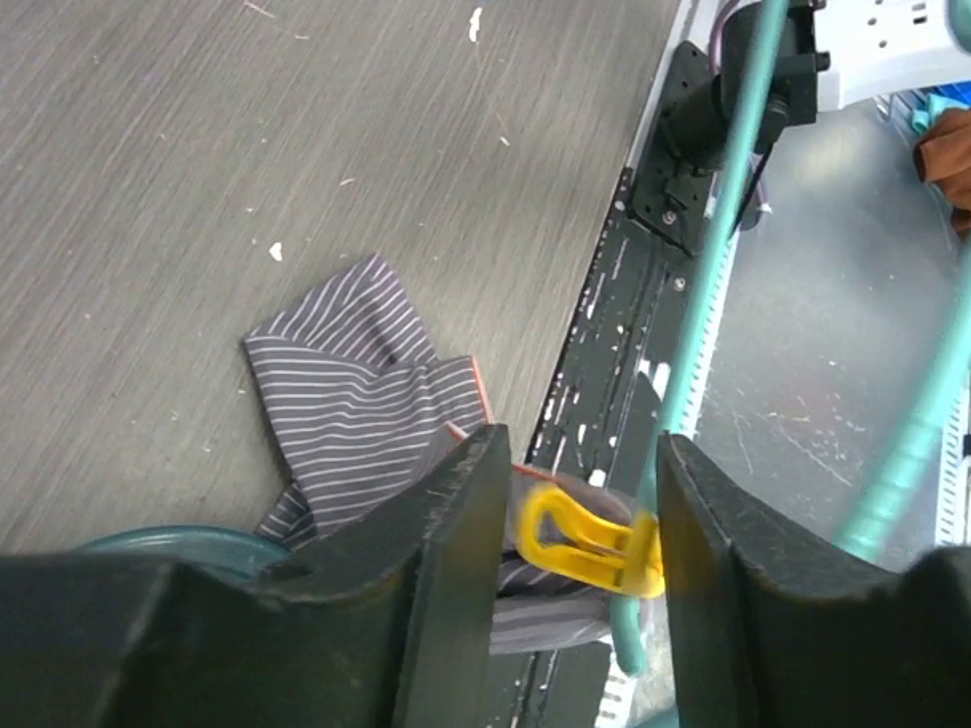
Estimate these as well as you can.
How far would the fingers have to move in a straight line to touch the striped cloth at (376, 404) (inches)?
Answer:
10.4 inches
